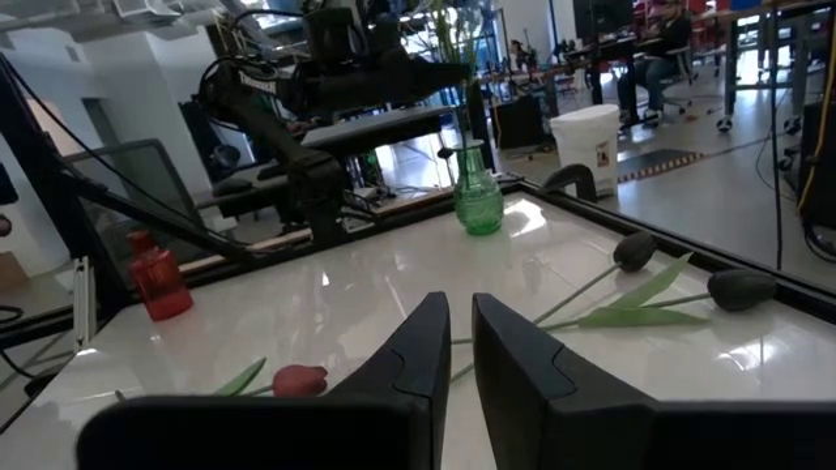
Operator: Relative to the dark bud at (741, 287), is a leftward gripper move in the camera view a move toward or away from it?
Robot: away from
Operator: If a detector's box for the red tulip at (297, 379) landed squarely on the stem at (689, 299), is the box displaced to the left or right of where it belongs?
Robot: right
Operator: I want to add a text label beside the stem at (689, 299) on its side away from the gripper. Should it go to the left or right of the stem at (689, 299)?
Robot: right
